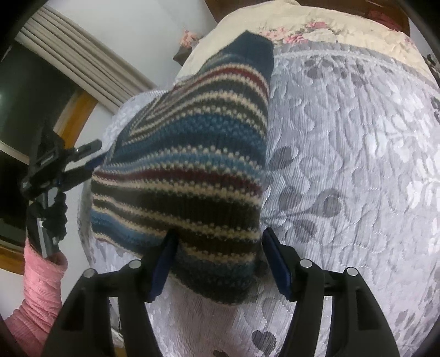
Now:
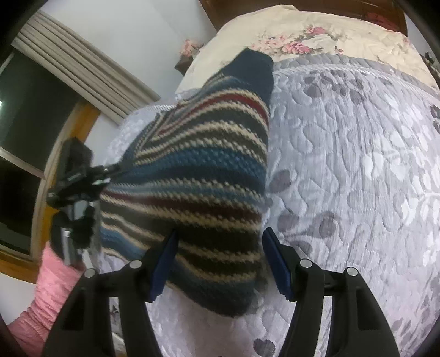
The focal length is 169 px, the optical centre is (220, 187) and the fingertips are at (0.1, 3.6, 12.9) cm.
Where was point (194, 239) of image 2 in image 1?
[188, 212]
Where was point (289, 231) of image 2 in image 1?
[291, 210]
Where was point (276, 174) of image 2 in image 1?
[277, 151]
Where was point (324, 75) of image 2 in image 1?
[325, 59]
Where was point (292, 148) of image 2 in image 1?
[293, 126]
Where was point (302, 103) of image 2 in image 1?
[302, 84]
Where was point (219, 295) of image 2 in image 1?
[215, 279]
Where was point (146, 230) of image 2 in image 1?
[137, 208]
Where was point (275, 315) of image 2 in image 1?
[277, 304]
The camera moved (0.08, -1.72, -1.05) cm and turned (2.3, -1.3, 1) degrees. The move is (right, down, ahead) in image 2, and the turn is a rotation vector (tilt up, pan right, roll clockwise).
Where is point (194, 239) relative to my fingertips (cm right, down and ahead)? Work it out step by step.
In image 1: (188, 212)
Lens distortion: small
With the camera's turn undone = (188, 212) rotated by (-2.3, 1.3, -1) degrees = (192, 219)
Shift in y = 219 - 239 = -20 px
Pixels from centre = 219 - 187 = 32 px
Depth = (focal length × move down - pixels from centre × move ahead) / shift = (169 × (-1.72) - 32 × (-1.05)) / (-20) = (-290.68 - (-33.6)) / (-20) = -257.08 / (-20) = 12.9 cm
Right of the camera ≈ -2.1 cm
Down from the camera ≈ 4.1 cm
Offset = (right, down, depth) - fingertips = (-2.1, 4.1, 12.9) - (0.1, 3.6, 12.9) = (-2.2, 0.5, 0.0) cm
Between the fingers? maybe
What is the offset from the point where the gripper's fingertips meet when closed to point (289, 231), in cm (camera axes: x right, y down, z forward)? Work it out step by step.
In image 1: (291, 210)
Lens distortion: too large to triangulate
Depth ≈ 14.4 cm
Right of the camera ≈ 6.4 cm
Down from the camera ≈ 4.2 cm
Offset = (right, down, depth) - fingertips = (6.4, 4.2, 14.4) - (0.1, 3.6, 12.9) = (6.3, 0.6, 1.5) cm
Between the fingers? no
